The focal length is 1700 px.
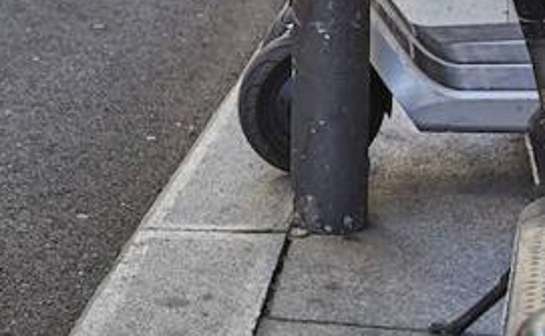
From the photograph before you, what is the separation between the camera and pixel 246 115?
550 cm

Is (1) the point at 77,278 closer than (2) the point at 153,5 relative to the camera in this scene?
Yes

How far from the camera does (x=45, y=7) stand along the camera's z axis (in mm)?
9108

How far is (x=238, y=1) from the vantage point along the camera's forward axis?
941 cm

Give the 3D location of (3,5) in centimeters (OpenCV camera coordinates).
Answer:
(-142, -86, 913)

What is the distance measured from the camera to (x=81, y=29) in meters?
8.58

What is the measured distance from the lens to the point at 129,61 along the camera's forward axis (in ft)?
26.1

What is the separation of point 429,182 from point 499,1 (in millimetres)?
3081

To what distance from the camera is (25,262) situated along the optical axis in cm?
532

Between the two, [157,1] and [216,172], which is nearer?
[216,172]

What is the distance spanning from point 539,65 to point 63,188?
2.39 metres

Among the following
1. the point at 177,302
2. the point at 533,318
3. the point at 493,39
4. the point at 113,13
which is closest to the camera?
the point at 533,318

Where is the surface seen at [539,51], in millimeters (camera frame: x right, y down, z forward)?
(655, -287, 4148)

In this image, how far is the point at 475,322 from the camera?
4.38m

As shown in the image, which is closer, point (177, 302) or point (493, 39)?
point (177, 302)

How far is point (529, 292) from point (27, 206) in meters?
2.65

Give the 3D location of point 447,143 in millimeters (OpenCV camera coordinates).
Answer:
(620, -86, 6009)

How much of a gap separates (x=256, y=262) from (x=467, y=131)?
894 millimetres

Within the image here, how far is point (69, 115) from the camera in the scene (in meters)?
7.00

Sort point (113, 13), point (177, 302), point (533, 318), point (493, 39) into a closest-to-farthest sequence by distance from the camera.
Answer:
1. point (533, 318)
2. point (177, 302)
3. point (493, 39)
4. point (113, 13)

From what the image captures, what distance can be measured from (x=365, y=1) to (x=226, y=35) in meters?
3.69

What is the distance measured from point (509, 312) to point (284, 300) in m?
1.16

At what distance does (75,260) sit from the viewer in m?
5.35
